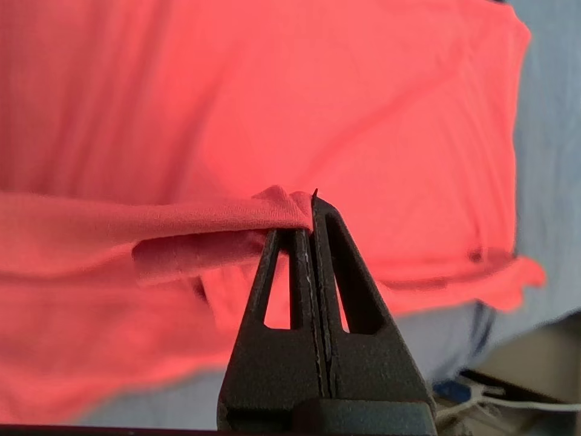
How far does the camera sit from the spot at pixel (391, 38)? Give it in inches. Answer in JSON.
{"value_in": 13.4}
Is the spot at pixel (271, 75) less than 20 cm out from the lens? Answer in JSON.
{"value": false}
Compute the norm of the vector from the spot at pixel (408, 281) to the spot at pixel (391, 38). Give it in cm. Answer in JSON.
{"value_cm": 21.8}
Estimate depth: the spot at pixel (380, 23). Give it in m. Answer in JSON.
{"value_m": 0.329}
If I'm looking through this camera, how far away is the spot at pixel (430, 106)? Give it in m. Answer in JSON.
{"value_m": 0.381}
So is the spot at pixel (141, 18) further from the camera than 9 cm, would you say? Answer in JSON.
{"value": true}
